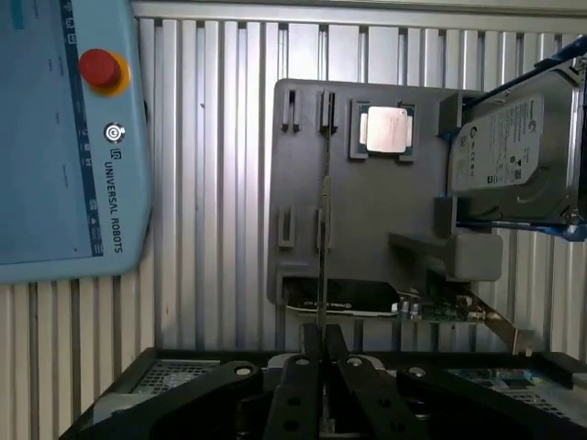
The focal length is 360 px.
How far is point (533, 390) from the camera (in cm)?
31.5
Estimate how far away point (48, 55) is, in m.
0.30
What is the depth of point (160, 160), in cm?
34.9
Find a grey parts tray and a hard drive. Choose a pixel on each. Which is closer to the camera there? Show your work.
Grey parts tray: at (383, 192), depth: about 35.3 cm
Hard drive: at (516, 169), depth: about 25.5 cm
Compare the depths: 25.5 < 35.3
Closer: hard drive
